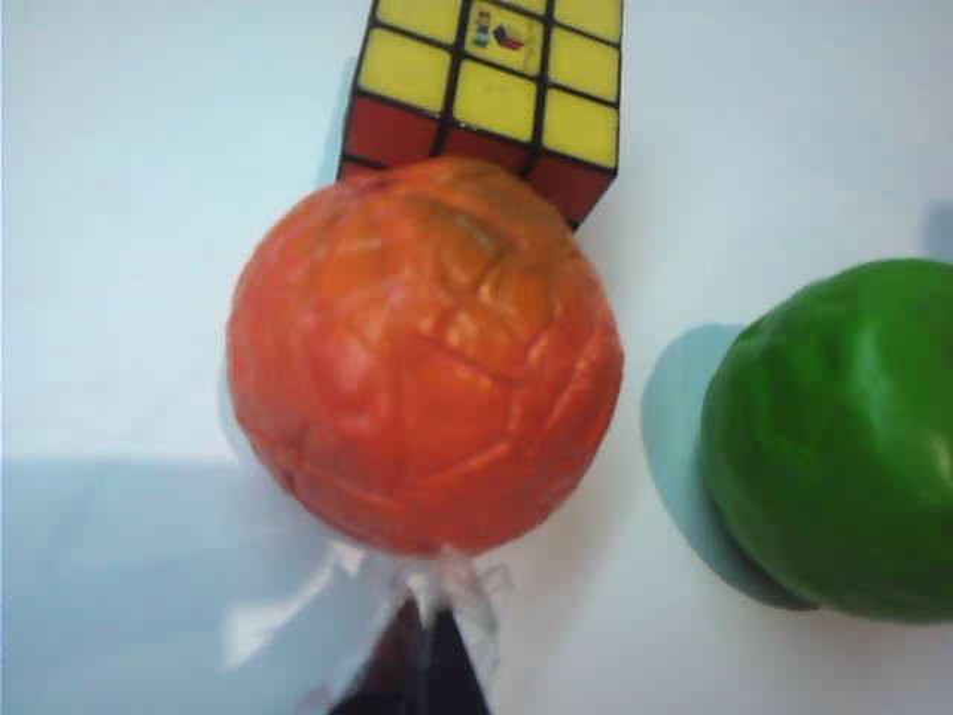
Which direction, right or left, in the image should the green apple be carried to place it onto the red-orange fruit at (425, 359)? Answer in JSON.
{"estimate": "left"}
Looking from the camera, where would a wedge on the green apple stop it from drifting sideways into the red-orange fruit at (425, 359), right or left? Answer in JSON.
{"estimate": "left"}
